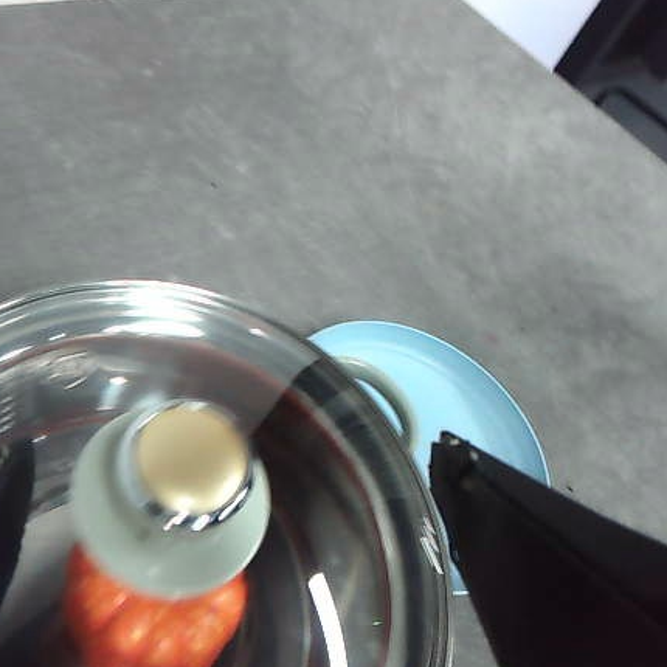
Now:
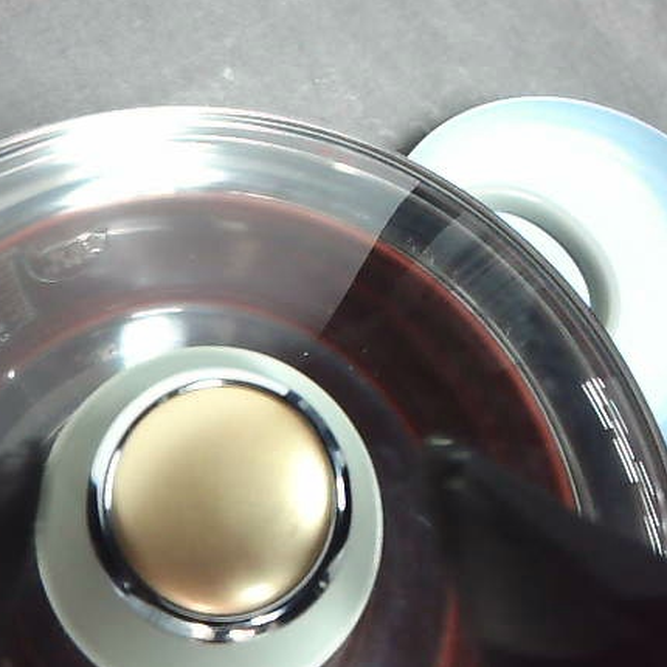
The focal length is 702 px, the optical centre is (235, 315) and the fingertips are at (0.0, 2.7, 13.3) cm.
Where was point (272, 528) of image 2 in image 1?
[214, 475]
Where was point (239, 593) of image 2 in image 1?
[196, 503]
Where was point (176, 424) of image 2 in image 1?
[170, 422]
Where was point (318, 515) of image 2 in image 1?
[238, 476]
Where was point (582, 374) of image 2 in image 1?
[399, 484]
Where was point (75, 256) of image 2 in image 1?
[76, 371]
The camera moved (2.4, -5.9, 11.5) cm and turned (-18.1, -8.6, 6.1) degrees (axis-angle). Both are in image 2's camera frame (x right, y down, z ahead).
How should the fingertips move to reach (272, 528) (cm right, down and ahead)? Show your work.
Match in image 1: (214, 475)
Lens distortion: small
Without the rotation = (214, 475) rotated by (18.1, 8.6, -6.1) degrees = (325, 246)
Parallax in y = 246 - 528 = -282 px
Pixels from centre = 246 - 315 = -69 px
Depth = (focal length · move down - pixels from centre · move ahead) / parallax = (702 · (-5.9) - (-69) · 11.5) / (-282) = (-4141.8 - (-793.5)) / (-282) = -3348.3 / (-282) = 11.9 cm
Right of the camera = (x - centre x) · depth / focal length = (272 - 235) · 11.9 / 702 = 0.6 cm
Down from the camera = (y - centre y) · depth / focal length = (528 - 315) · 11.9 / 702 = 3.6 cm
Offset = (right, down, depth) - fingertips = (0.6, 3.6, 11.9) - (0.0, 2.7, 13.3) = (0.6, 0.9, -1.4) cm
Would the fingertips close on that exact spot? yes
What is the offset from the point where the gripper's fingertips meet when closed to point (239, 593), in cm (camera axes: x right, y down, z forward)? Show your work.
Match in image 1: (196, 503)
Lens distortion: small
Without the rotation = (196, 503) rotated by (18.1, 8.6, -6.1) degrees = (310, 275)
Parallax in y = 275 - 593 = -318 px
Pixels from centre = 275 - 315 = -40 px
Depth = (focal length · move down - pixels from centre · move ahead) / parallax = (702 · (-5.9) - (-40) · 11.5) / (-318) = (-4141.8 - (-460)) / (-318) = -3681.8 / (-318) = 11.6 cm
Right of the camera = (x - centre x) · depth / focal length = (239 - 235) · 11.6 / 702 = 0.1 cm
Down from the camera = (y - centre y) · depth / focal length = (593 - 315) · 11.6 / 702 = 4.6 cm
Offset = (right, down, depth) - fingertips = (0.1, 4.6, 11.6) - (0.0, 2.7, 13.3) = (0.1, 1.9, -1.7) cm
Would the fingertips close on that exact spot? maybe
